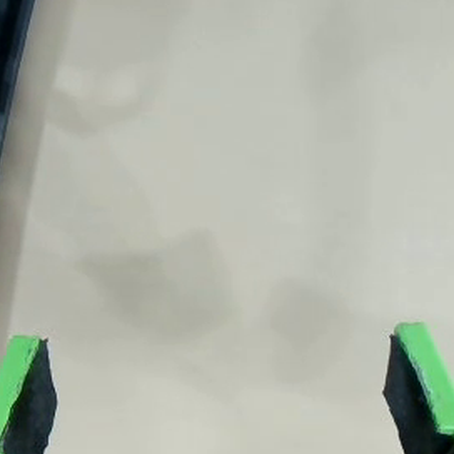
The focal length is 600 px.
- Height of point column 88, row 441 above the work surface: 0.0 inches
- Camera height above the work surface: 9.7 inches
